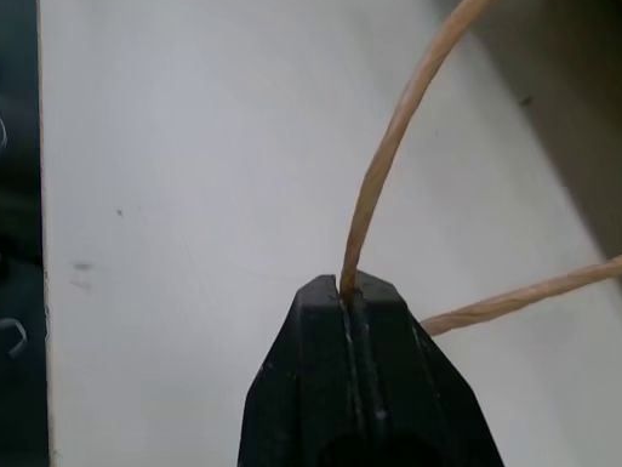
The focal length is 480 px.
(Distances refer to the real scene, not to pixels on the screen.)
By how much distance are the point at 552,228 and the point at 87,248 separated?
0.14 meters

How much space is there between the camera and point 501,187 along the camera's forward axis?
6.18 inches

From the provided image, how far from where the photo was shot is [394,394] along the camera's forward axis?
0.06 metres

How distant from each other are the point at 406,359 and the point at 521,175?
11.5 centimetres

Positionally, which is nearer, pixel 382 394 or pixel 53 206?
pixel 382 394

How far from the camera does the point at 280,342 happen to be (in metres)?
0.07

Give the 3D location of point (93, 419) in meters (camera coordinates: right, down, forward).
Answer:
(-0.056, 0.048, 0.119)

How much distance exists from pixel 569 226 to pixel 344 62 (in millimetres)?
92

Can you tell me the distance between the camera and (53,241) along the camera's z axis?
0.454 ft

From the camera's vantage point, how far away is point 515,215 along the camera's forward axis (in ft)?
0.50

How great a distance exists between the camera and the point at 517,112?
0.559 feet

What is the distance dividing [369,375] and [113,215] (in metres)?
0.10

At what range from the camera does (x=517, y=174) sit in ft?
0.53

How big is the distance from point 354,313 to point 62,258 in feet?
0.33

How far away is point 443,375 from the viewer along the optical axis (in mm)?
68

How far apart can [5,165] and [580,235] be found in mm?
305

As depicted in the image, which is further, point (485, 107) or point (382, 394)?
point (485, 107)

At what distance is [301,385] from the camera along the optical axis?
0.209 feet

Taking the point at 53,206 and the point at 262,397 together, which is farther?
the point at 53,206

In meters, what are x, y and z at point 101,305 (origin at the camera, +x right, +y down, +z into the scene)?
(-0.059, 0.020, 0.131)

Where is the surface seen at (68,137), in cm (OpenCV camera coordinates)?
(-7.8, -3.1, 15.1)

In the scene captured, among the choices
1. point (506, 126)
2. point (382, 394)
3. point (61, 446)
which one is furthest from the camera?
point (506, 126)

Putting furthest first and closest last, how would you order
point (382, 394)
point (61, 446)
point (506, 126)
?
point (506, 126) > point (61, 446) > point (382, 394)
